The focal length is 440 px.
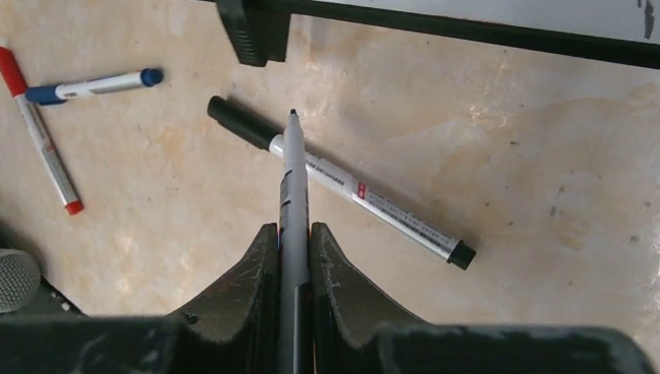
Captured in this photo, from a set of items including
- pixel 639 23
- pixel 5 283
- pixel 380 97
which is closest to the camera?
pixel 639 23

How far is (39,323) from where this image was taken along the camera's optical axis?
33mm

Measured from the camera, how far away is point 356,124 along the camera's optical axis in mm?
189

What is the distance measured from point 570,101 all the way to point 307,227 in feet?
0.319

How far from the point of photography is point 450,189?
6.92 inches

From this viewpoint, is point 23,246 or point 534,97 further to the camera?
point 23,246

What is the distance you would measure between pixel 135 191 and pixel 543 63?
0.242m

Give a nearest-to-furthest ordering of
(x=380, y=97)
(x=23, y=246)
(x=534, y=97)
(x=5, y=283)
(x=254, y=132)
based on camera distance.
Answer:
1. (x=534, y=97)
2. (x=380, y=97)
3. (x=254, y=132)
4. (x=5, y=283)
5. (x=23, y=246)

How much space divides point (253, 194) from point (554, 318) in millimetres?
145

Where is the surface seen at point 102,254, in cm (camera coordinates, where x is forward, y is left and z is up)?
(31.8, 16.9, -5.0)

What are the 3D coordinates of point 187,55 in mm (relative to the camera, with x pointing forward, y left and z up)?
(230, 77, 71)

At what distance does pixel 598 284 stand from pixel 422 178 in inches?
2.79

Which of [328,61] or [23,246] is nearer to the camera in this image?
[328,61]

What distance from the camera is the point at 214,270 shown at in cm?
25.8

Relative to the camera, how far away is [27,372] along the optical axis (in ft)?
0.101

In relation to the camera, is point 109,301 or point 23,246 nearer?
point 109,301

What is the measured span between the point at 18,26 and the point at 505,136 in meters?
0.346

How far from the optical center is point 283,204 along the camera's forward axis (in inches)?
5.72

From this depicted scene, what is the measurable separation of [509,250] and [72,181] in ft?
0.983

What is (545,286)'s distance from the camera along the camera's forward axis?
166mm

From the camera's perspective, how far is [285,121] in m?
0.208

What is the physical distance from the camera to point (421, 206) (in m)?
0.183

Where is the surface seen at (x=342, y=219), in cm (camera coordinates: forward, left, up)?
(20.4, -0.6, -1.5)
